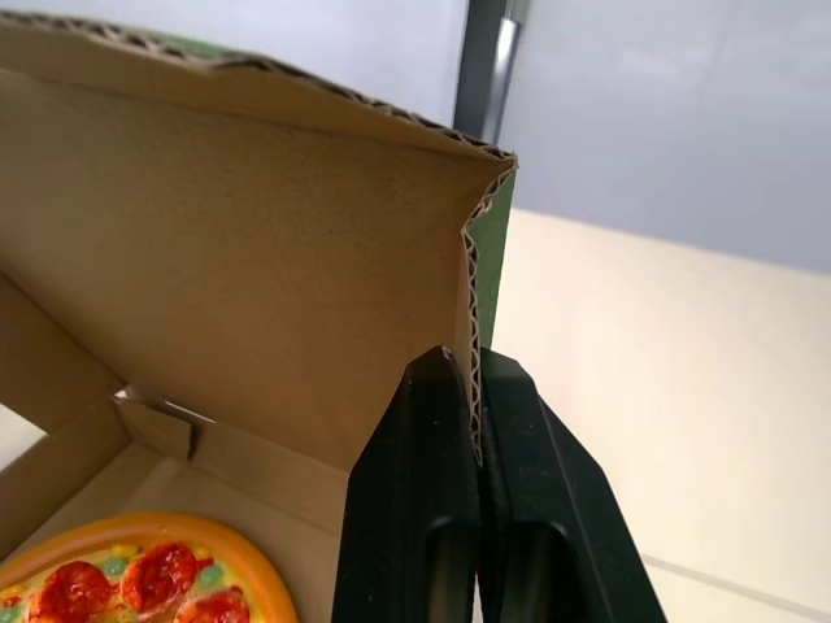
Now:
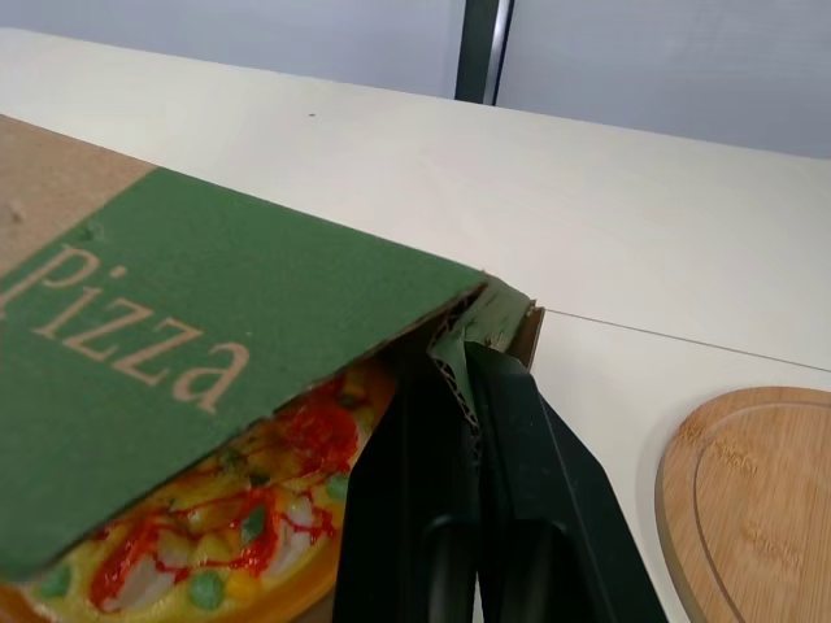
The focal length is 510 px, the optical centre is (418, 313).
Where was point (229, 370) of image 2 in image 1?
moved
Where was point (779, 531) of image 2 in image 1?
out of view
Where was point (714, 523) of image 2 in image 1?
out of view
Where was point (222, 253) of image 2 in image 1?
moved
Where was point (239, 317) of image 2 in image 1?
moved
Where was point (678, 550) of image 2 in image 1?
out of view
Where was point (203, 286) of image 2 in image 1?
moved
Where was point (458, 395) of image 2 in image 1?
on the gripper
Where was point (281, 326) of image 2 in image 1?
moved
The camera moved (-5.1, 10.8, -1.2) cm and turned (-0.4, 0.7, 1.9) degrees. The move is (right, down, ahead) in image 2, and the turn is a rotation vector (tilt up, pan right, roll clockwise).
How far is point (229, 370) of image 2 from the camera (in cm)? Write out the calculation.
Match in image 1: it moved, so can't triangulate
Depth ≈ 6.3 cm
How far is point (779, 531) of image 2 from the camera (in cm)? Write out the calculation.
Match in image 1: out of view, so can't triangulate
Depth ≈ 21.0 cm
